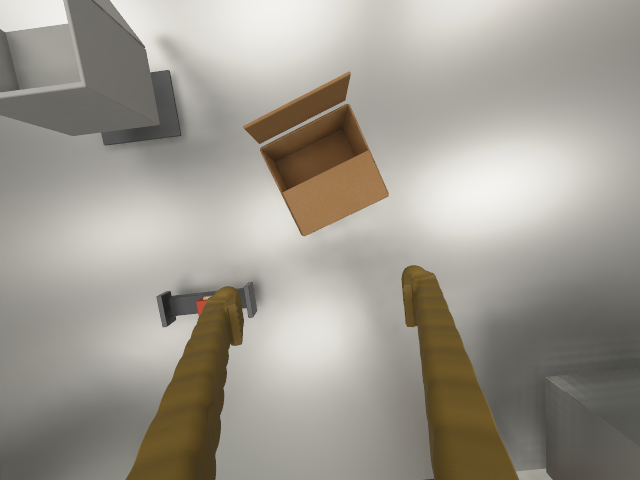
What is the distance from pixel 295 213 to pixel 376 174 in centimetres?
16.1

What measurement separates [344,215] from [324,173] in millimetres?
83

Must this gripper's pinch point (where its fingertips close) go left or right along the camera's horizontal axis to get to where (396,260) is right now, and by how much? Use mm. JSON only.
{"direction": "right", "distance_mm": 184}

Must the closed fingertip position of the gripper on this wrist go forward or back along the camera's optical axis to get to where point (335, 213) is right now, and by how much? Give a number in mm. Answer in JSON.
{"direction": "forward", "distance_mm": 233}

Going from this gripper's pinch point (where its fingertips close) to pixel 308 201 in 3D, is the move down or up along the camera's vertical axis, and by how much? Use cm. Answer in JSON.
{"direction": "up", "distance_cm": 12.1}

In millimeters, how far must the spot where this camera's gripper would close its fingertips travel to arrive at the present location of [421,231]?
451

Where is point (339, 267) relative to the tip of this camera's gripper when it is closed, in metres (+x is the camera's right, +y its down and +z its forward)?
(0.046, 0.015, 0.388)

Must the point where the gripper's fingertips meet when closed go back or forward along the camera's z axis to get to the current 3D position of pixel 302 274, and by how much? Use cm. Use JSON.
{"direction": "forward", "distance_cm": 39.1}

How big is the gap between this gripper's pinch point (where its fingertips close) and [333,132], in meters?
0.454

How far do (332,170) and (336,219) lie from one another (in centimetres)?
8.8

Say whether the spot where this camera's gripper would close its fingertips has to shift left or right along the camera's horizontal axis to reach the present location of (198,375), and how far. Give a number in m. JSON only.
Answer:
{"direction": "left", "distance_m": 0.054}

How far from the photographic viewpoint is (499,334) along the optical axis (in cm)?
63.3

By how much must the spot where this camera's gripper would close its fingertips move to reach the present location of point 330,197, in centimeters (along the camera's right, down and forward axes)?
(1.8, -12.9, 23.0)

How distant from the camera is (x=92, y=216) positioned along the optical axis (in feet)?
1.992

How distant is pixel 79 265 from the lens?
62.3 cm

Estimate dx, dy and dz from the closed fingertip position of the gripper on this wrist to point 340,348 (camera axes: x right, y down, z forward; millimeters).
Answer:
(51, 224, 414)

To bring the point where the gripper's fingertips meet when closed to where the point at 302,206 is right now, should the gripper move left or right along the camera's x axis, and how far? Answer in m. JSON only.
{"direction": "left", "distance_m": 0.033}

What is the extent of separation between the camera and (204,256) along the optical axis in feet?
2.022

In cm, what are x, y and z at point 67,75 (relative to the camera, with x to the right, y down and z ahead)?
(-41.4, -27.0, 41.5)

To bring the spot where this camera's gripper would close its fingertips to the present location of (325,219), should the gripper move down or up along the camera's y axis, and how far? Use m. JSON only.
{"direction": "up", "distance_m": 0.089}
